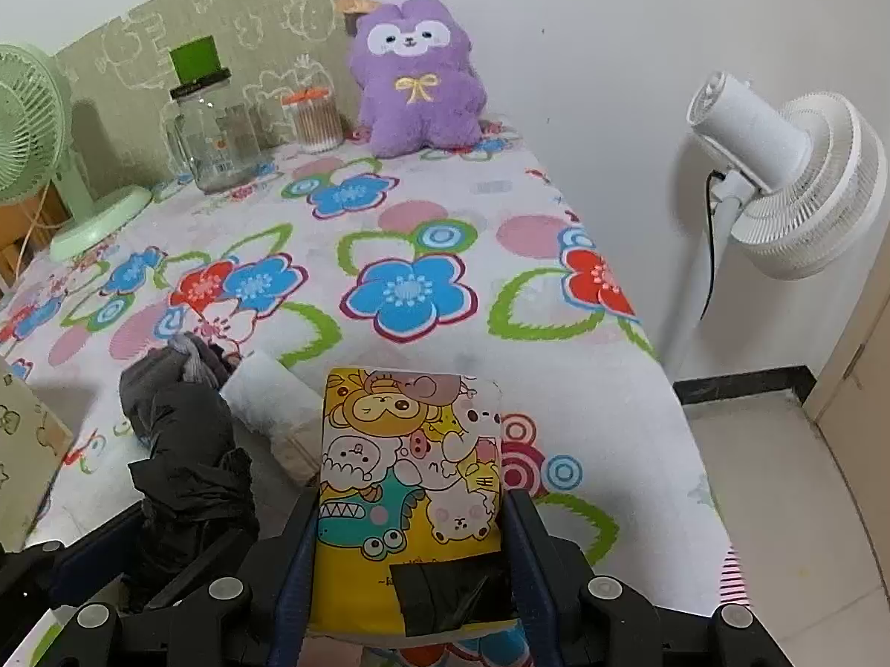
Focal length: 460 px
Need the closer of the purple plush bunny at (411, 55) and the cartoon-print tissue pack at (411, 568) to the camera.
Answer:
It looks like the cartoon-print tissue pack is nearer.
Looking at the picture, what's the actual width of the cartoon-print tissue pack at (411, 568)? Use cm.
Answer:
Around 4.4 cm, I'd say.
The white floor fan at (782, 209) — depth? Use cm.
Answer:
It's about 38.7 cm away.
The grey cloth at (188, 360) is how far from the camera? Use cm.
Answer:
Estimated at 20.2 cm.
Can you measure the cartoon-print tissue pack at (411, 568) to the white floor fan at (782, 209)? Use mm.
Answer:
Just about 587 mm.
